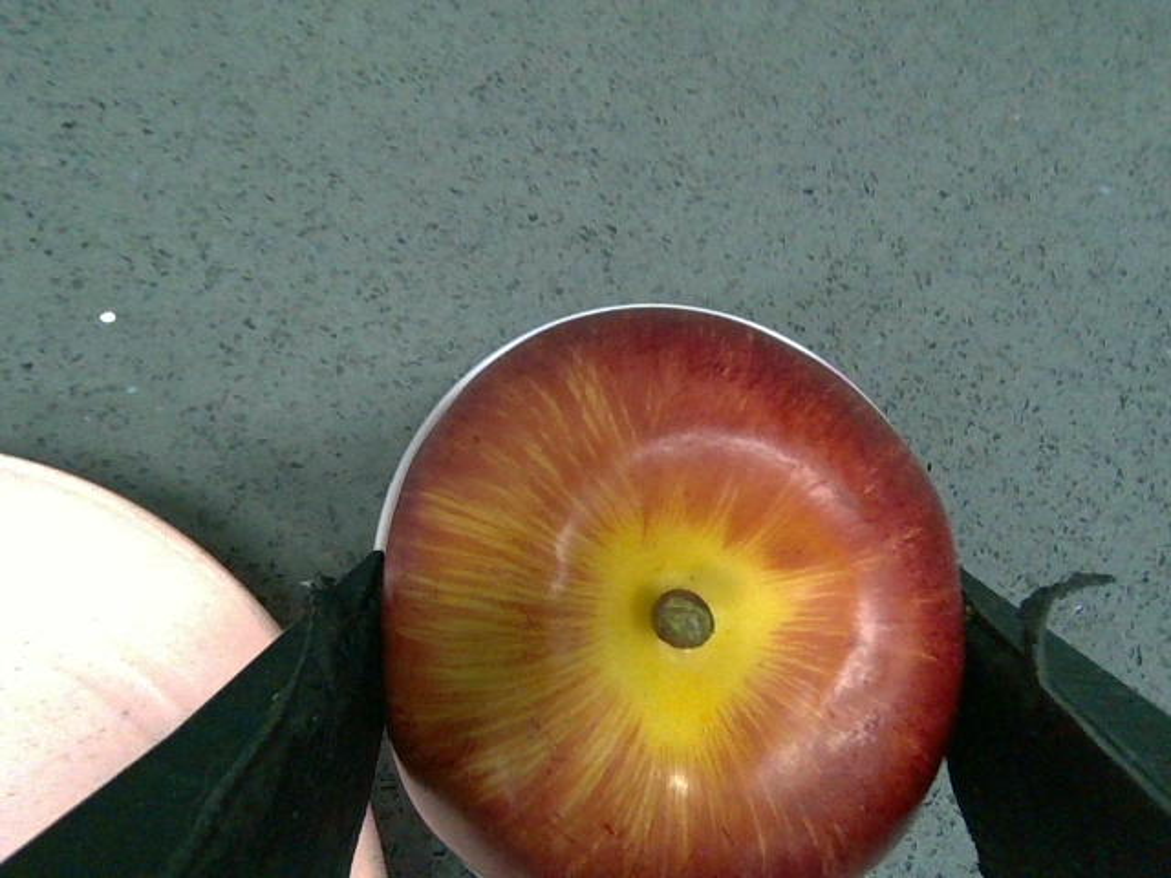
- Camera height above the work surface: 0.183 m.
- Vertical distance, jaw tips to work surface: 0.084 m.
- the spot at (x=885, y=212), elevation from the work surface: 0.000 m.
